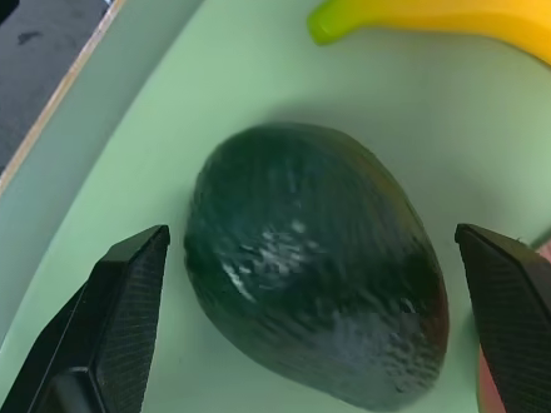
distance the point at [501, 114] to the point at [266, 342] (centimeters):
11.7
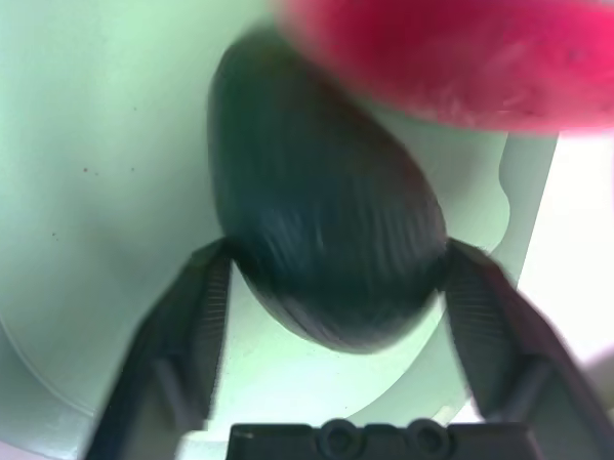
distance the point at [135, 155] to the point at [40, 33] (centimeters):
4.5
